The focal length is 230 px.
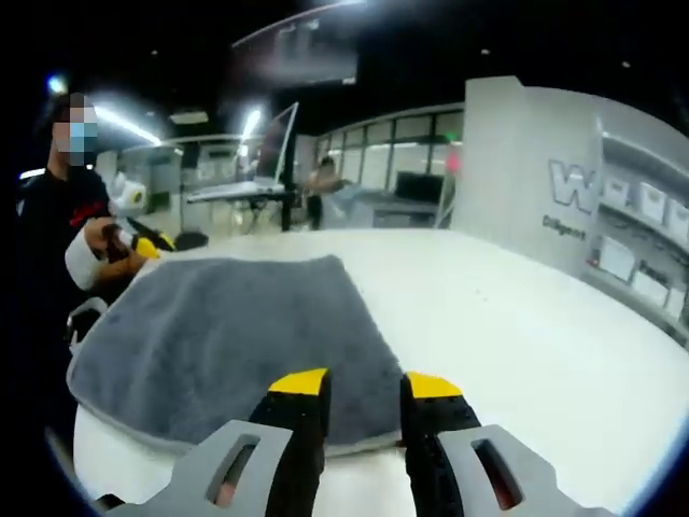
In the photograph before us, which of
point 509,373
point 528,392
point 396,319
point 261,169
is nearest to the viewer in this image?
point 528,392

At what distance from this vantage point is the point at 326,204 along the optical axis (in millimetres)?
2647

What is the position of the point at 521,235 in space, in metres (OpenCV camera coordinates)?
(1.784, -0.362, 2.025)

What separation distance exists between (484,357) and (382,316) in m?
0.138

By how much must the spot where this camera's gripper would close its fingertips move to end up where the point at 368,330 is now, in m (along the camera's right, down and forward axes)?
(-0.001, 0.010, 0.108)

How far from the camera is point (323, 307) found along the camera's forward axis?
268 mm

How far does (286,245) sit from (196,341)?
0.370m

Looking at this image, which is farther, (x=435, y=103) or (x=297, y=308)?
(x=435, y=103)

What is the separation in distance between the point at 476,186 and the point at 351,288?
2.571 m

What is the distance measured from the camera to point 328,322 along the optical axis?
9.52 inches

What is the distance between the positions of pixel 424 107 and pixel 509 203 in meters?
2.261

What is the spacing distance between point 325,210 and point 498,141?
88.12 inches

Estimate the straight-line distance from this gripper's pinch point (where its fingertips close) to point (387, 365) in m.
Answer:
0.067

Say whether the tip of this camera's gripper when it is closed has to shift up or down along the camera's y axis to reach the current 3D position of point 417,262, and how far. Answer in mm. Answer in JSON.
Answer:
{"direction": "up", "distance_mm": 69}

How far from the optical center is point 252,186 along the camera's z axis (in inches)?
20.94

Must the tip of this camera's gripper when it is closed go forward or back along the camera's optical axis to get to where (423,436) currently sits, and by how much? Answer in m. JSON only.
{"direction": "back", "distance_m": 0.071}

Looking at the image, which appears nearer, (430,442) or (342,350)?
(430,442)

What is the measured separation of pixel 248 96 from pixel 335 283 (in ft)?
2.384

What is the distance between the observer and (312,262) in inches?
15.27

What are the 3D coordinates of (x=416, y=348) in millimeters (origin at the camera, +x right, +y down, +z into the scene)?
(62, 86, 230)

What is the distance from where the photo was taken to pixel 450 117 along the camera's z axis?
282.2 cm

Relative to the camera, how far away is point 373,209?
7.053 feet

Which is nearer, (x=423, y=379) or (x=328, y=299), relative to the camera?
(x=423, y=379)

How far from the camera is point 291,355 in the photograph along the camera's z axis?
0.615 ft

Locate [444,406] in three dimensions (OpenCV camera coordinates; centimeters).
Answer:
(3.2, 5.2, 7.0)

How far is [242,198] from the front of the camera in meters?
0.521

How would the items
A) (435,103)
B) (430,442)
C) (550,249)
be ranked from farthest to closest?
(435,103)
(550,249)
(430,442)
